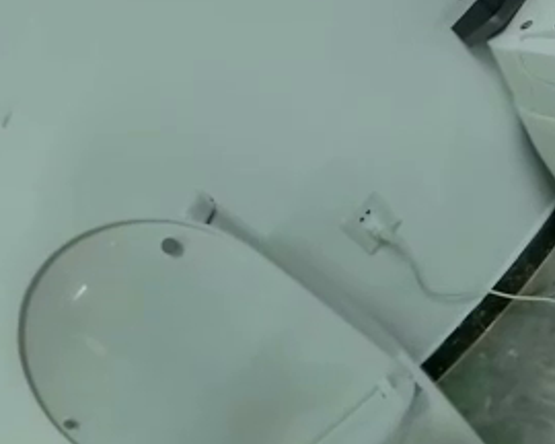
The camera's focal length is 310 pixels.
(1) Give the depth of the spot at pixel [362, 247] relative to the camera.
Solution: 569 mm.
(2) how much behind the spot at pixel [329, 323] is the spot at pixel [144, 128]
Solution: 166 mm.
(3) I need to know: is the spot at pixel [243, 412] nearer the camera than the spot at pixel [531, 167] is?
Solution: Yes.
